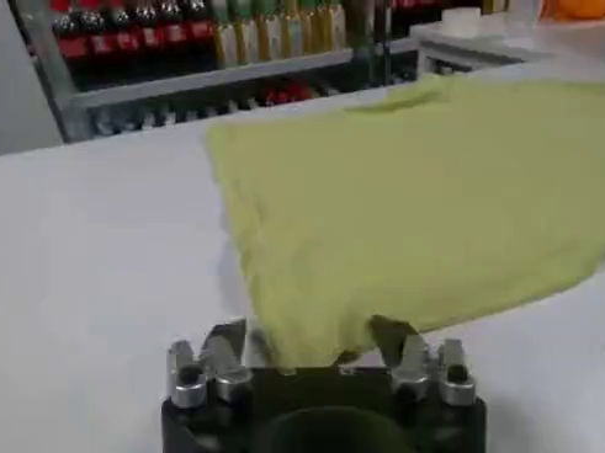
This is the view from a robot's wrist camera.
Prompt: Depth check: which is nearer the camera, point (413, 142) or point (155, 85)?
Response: point (413, 142)

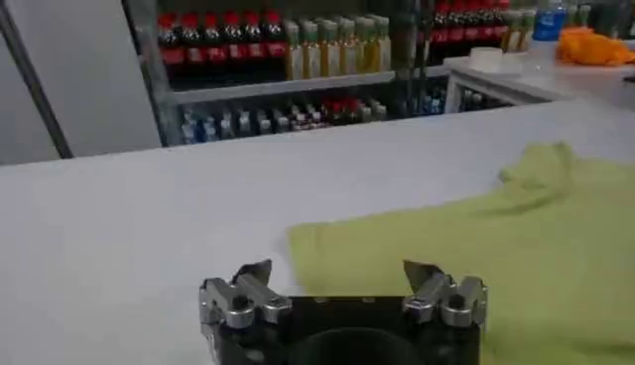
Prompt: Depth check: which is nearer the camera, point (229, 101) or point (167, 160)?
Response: point (167, 160)

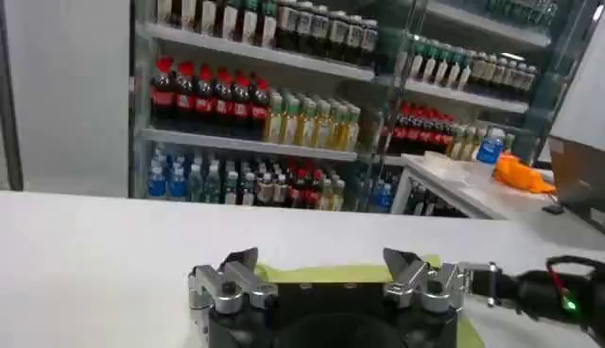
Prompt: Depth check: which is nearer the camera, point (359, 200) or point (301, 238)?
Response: point (301, 238)

